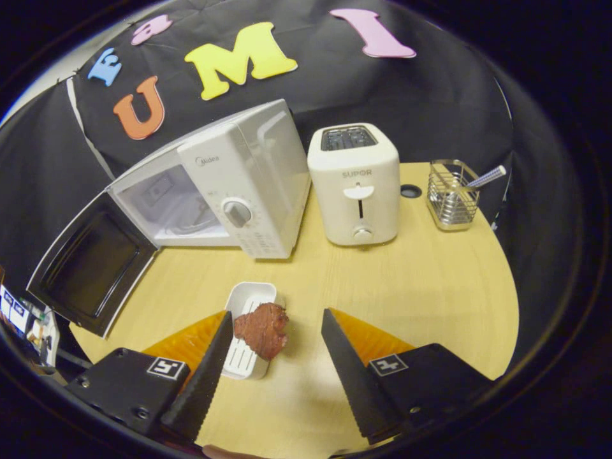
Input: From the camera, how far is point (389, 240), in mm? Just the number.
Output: 335
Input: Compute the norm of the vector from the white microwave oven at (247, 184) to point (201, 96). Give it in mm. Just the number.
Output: 582
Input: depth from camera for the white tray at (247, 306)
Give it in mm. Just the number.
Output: 277
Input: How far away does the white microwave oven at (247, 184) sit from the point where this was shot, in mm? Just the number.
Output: 233
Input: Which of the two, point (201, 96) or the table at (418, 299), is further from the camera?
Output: point (201, 96)
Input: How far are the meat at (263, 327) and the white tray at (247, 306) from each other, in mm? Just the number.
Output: 111
